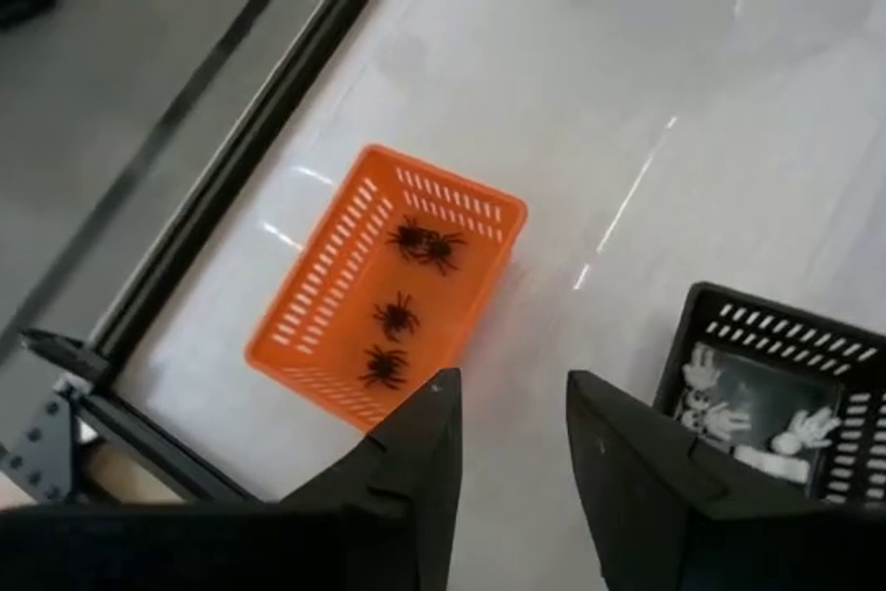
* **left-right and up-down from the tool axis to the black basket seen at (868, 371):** Right: 19.5 cm / down: 7.1 cm.
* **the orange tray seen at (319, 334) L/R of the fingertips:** Left.
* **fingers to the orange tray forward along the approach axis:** 22.4 cm.
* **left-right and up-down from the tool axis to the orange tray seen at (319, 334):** Left: 10.9 cm / down: 8.5 cm.
